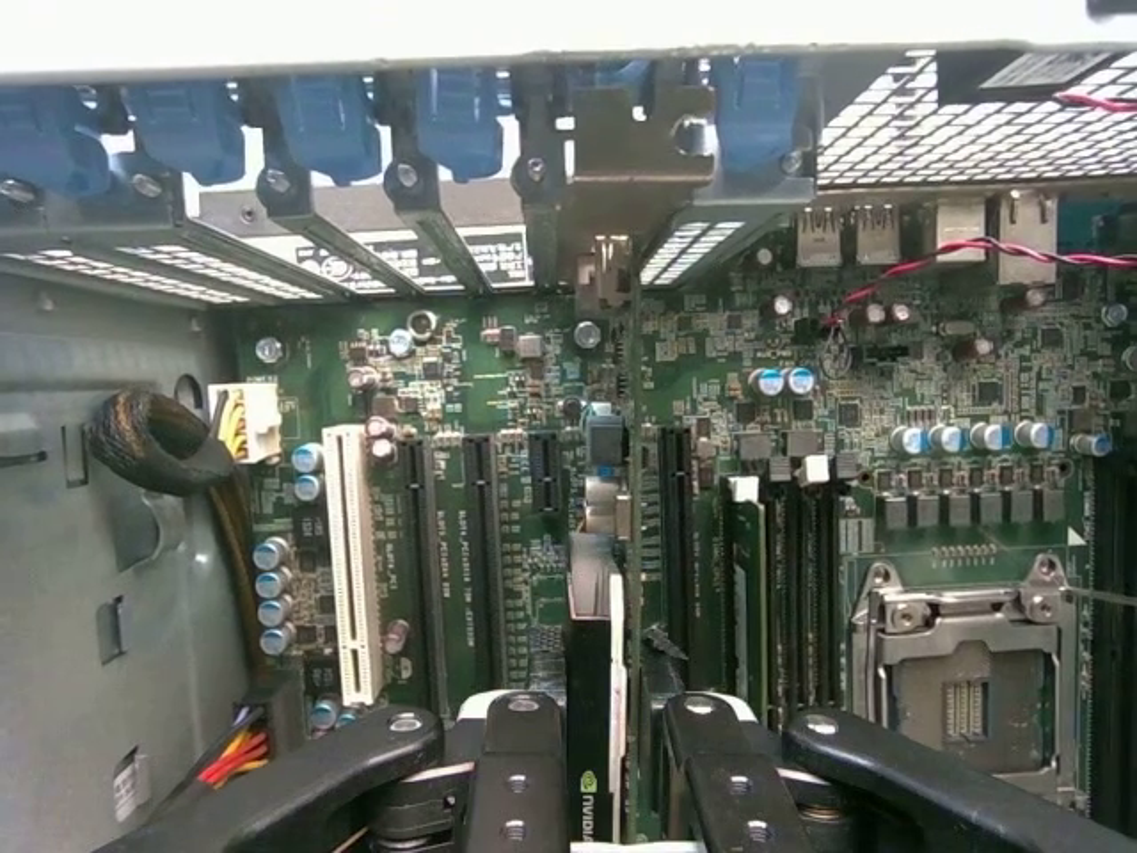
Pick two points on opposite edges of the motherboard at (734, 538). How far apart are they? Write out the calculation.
Actual size: about 27.2 cm
Opposite edges: (258, 568), (1095, 516)
Size in pixels = sqrt((1095 - 258)^2 + (568 - 516)^2) = 839 px
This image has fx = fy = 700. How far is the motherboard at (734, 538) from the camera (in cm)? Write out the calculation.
Distance from the camera = focal length * actual size / size in pixels = 700 * 27.2 / 839 = 22.7 cm
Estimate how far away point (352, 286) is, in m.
0.199
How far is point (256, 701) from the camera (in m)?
0.205
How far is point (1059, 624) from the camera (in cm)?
22.9
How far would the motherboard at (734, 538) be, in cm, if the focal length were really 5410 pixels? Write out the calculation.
Distance from the camera = focal length * actual size / size in pixels = 5410 * 27.2 / 839 = 175.4 cm
